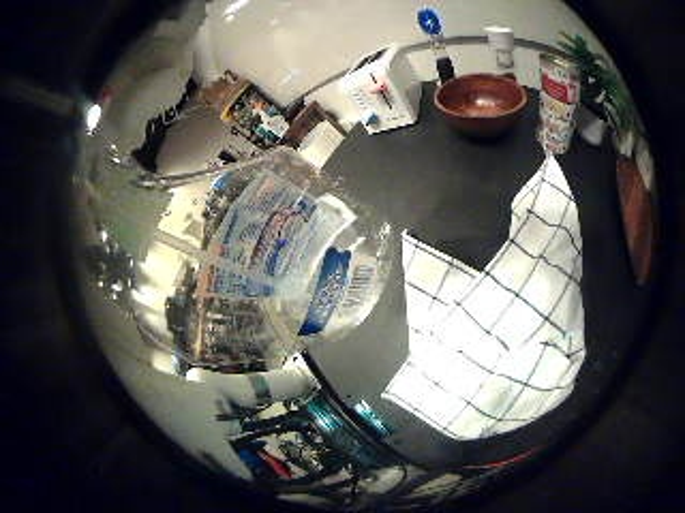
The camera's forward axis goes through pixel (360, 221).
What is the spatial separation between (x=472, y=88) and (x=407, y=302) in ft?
1.496

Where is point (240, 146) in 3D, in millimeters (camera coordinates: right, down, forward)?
(-3231, -1812, 3258)

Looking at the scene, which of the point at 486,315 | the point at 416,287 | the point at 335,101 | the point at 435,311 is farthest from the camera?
the point at 335,101

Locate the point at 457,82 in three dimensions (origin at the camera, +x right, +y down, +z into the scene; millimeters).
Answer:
(202, -298, 255)

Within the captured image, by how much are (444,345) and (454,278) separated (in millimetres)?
92

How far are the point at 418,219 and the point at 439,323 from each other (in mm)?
173

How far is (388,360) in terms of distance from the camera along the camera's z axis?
0.200 meters

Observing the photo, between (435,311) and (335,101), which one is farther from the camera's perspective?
(335,101)

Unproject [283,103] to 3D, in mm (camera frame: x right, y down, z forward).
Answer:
(-779, -1068, 1212)

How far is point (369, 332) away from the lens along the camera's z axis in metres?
0.239

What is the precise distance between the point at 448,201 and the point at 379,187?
15.7 centimetres

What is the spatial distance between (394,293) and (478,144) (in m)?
0.328

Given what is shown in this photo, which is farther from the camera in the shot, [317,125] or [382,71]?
[317,125]

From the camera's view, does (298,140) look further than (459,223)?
Yes

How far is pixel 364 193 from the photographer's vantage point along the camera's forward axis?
0.381 m

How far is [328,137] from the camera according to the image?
0.931 m

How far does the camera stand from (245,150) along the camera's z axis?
3.384 meters

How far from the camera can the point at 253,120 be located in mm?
869

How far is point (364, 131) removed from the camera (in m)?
0.502

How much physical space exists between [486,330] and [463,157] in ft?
0.964

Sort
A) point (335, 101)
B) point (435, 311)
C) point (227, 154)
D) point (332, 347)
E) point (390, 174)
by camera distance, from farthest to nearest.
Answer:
point (227, 154) > point (335, 101) > point (390, 174) > point (332, 347) > point (435, 311)

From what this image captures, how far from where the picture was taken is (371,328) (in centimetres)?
24.1

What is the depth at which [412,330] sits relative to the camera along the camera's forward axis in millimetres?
198
